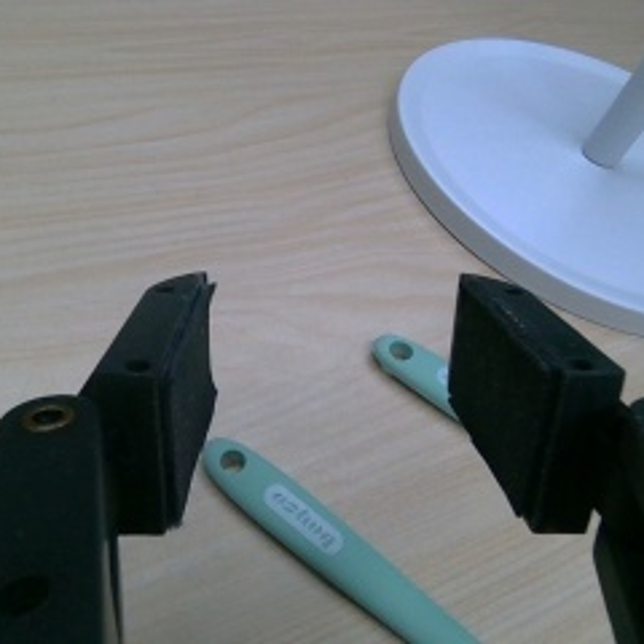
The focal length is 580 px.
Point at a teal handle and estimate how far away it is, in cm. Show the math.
Pixel: (288, 513)
Edge pixels: (317, 570), (350, 531)
Apparent span = sqrt((350 - 317)^2 + (570 - 531)^2) = 51 px
True span ≈ 1.3 cm
Depth = focal length * true span / apparent span = 580 * 1.3 / 51 = 14.8 cm
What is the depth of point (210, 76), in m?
0.283
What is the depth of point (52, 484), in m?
0.062
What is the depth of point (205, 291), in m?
0.108
